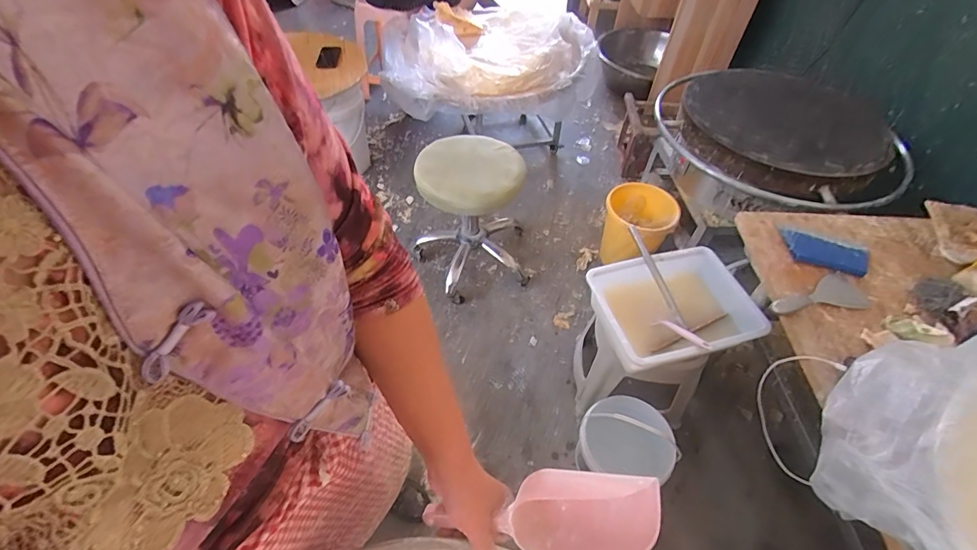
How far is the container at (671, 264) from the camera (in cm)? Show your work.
Endpoints: (585, 275), (771, 328)
Real size ≈ 47.4 cm
Apparent size = √((771 - 585)² + (328 - 275)²) = 193 px
Focal length ≈ 440 px
Distance from the camera = focal length × real size / apparent size = 440 × 47.4 / 193 = 108.1 cm
